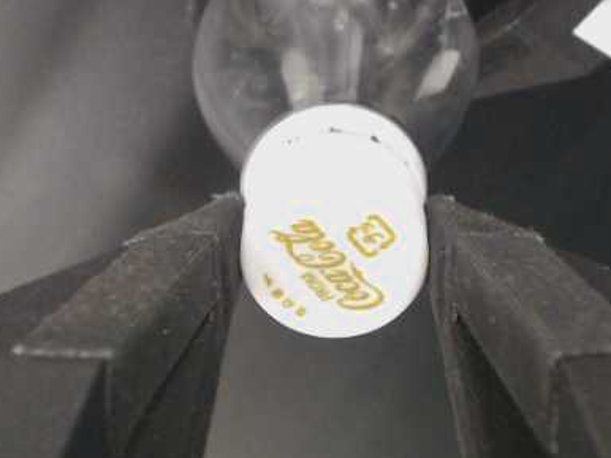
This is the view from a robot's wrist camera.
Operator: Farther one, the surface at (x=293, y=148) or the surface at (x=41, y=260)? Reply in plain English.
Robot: Probably the surface at (x=41, y=260).
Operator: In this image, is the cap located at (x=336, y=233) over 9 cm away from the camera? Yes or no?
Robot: yes
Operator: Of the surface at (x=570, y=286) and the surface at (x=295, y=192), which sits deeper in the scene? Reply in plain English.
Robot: The surface at (x=295, y=192) is further.
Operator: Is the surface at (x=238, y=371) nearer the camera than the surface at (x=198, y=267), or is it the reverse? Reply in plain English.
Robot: The closer one is the surface at (x=198, y=267).
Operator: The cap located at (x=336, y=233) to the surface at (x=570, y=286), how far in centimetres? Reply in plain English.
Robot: 5.9 cm or so.
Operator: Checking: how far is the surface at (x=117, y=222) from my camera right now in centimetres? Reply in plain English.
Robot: Maybe 37.7 cm.
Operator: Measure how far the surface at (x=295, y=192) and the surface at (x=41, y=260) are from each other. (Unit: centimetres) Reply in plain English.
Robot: Roughly 24.5 cm in a straight line.
